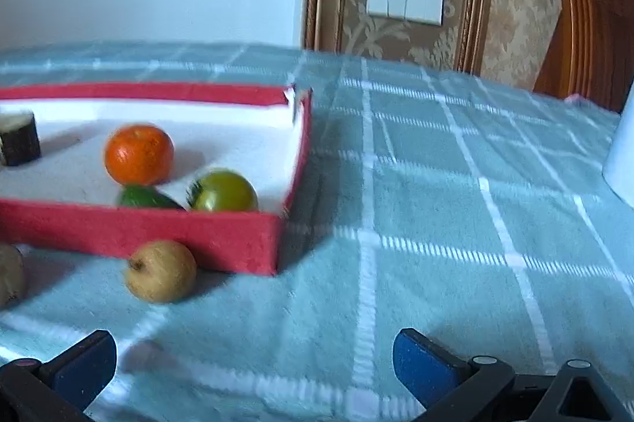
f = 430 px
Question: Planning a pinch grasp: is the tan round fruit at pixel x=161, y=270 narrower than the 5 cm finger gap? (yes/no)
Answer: Yes.

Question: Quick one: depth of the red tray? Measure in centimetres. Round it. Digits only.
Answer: 34

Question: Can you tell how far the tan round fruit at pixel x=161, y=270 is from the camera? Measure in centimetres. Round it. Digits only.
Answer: 17

